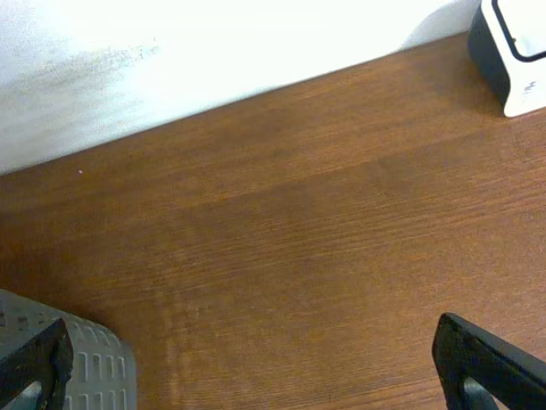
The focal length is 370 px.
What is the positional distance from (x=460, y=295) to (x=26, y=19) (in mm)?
532

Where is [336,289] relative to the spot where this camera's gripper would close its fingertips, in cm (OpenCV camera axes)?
(7.4, 5.9, 31.3)

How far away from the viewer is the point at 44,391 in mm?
82

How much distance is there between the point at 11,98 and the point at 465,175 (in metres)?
0.56

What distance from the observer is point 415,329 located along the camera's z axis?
1.237ft

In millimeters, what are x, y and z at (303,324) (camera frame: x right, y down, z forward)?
(32, 129, 401)

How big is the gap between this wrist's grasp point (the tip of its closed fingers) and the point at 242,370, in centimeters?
33.5

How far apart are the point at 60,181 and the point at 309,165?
383 mm

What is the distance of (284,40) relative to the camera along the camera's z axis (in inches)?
18.06

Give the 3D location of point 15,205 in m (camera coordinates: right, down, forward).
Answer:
(-0.404, 0.001, 0.555)

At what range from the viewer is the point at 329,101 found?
1.647 ft

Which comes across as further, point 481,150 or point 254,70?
point 254,70

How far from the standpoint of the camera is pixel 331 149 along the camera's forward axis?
1.553ft

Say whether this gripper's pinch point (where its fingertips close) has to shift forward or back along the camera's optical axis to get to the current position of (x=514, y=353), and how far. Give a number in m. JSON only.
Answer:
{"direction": "back", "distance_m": 0.019}

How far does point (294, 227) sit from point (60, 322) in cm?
36.6

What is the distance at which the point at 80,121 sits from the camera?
20.41 inches

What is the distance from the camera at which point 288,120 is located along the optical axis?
50.5 centimetres

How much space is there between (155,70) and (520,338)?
0.50m

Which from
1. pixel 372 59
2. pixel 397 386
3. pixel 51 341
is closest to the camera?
pixel 51 341

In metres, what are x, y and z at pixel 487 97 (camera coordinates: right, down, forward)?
(0.258, -0.130, 0.455)

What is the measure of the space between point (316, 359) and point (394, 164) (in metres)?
0.24

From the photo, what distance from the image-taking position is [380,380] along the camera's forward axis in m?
0.37

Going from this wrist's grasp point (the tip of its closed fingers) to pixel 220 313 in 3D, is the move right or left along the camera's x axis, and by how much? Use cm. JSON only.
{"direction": "left", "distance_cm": 5.6}

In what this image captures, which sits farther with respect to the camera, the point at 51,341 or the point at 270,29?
the point at 270,29

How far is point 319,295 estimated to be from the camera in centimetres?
40.9

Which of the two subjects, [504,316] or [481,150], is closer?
[504,316]

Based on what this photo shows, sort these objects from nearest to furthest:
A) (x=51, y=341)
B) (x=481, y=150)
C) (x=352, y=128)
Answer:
(x=51, y=341) → (x=481, y=150) → (x=352, y=128)
